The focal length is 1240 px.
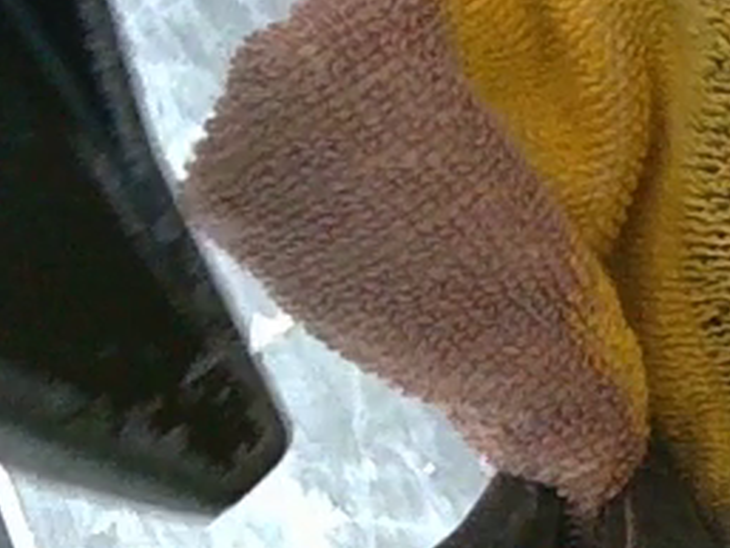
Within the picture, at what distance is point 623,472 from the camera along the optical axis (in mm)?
119

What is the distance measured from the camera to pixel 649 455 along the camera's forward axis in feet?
0.409

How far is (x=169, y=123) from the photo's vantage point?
0.256 metres

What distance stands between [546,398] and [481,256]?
15mm

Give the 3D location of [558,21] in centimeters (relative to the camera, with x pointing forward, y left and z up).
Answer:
(11.9, -1.9, 2.4)

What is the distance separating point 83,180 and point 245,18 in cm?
13.1

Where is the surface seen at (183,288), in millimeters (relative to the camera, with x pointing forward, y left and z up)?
(102, 13, -1)

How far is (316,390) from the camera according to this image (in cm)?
22.6

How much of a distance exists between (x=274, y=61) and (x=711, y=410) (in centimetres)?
5.5

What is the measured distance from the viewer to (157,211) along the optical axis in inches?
4.05

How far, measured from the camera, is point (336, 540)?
22.9 cm

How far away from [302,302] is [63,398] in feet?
0.114

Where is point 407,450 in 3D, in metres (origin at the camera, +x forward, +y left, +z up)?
(0.205, -0.008, -0.029)

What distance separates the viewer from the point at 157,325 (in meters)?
0.099

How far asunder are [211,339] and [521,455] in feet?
0.116

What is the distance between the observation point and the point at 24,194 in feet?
0.309

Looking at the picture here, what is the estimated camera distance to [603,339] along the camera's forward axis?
11.9cm

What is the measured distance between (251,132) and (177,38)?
0.135 metres
